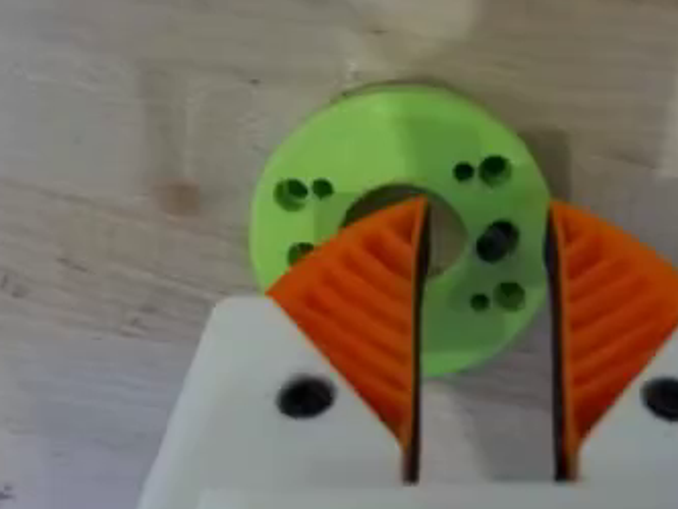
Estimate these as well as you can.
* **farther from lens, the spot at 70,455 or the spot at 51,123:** The spot at 70,455
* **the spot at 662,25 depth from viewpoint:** 8.2 inches
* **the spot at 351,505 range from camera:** 4.5 inches
